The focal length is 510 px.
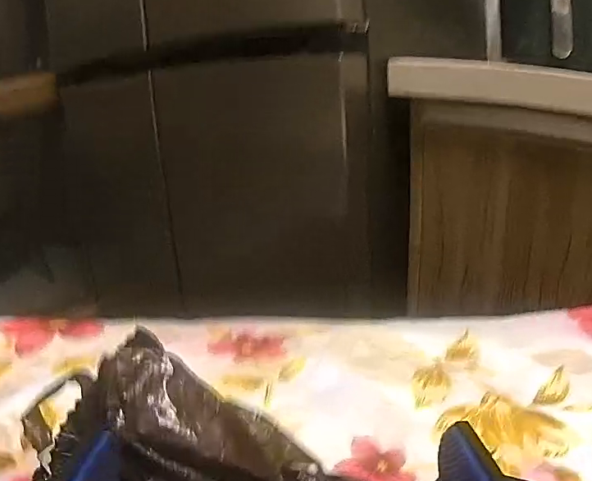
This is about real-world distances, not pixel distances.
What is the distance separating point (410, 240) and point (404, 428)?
58.6 centimetres

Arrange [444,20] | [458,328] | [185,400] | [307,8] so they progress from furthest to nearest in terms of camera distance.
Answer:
[444,20] > [307,8] > [458,328] > [185,400]

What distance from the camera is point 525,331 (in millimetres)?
308

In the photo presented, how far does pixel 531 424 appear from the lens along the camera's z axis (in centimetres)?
21.8

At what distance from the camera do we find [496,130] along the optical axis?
638 mm

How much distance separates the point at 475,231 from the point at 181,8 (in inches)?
21.51

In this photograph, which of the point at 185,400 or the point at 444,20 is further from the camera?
the point at 444,20

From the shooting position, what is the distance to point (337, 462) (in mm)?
187

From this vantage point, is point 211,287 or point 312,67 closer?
point 312,67

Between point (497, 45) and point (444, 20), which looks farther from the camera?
point (497, 45)

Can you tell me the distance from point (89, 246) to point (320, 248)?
2.067 ft

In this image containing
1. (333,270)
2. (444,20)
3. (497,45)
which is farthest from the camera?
(497,45)

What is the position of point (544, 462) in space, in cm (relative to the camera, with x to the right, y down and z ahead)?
(11.2, 9.4, 18.9)

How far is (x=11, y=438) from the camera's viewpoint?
0.20 m

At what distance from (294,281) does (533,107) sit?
1.386 feet

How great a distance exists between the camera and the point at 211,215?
813 millimetres

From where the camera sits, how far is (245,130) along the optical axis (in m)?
0.71

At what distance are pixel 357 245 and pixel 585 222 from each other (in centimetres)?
31.7

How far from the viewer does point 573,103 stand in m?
0.55

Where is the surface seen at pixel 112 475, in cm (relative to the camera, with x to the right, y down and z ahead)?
(-4.1, 5.1, 9.8)

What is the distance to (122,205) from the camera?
956 mm

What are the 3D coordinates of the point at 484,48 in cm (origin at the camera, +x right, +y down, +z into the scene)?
(43.0, -44.7, 104.8)

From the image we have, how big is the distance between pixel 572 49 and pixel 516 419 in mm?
781
